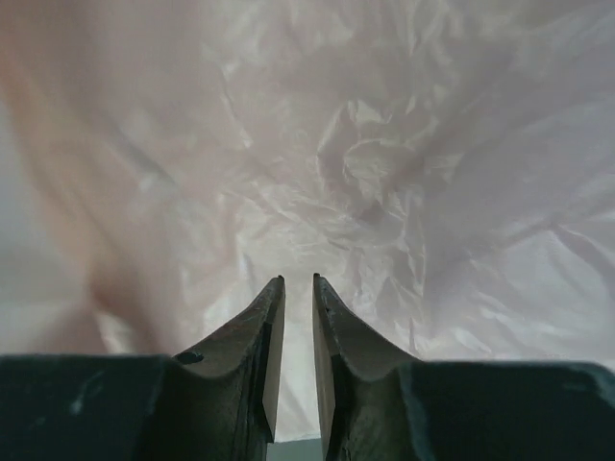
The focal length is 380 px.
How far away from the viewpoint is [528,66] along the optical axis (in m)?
0.136

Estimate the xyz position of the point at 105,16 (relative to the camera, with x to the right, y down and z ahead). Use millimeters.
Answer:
(-103, -110, 189)

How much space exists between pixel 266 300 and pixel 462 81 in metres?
0.112

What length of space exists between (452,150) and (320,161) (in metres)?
0.058

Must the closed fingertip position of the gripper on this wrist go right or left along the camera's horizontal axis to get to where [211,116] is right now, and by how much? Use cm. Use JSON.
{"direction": "left", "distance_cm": 4.4}

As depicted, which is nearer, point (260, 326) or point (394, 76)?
point (260, 326)

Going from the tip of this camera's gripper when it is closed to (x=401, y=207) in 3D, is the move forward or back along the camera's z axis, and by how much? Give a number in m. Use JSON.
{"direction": "forward", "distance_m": 0.024}

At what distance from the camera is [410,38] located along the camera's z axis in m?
0.146

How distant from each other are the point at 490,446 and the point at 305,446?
27.2 cm

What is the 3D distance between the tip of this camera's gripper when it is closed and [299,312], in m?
0.074

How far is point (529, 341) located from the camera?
17.6 cm

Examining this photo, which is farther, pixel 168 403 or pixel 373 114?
pixel 373 114

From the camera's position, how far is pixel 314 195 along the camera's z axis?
0.186 meters

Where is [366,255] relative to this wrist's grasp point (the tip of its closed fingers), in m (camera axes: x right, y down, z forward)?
(0.033, -0.009, 0.040)

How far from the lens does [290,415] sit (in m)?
0.257

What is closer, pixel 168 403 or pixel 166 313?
pixel 168 403

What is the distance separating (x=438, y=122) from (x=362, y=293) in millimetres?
92

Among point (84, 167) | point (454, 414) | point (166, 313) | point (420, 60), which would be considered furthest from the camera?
point (166, 313)

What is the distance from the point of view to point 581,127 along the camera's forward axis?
13.7 cm

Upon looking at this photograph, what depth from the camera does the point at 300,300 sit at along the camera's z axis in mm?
215

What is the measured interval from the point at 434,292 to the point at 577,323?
0.061m

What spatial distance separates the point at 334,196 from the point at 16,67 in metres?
0.208

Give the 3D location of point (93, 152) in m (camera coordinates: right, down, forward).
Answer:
(-0.129, -0.049, 0.225)

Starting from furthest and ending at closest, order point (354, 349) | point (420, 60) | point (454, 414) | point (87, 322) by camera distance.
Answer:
point (87, 322) → point (420, 60) → point (354, 349) → point (454, 414)

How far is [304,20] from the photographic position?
15.7cm

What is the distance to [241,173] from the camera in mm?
196

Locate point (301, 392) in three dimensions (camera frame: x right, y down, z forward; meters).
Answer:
(-0.004, 0.103, 0.244)
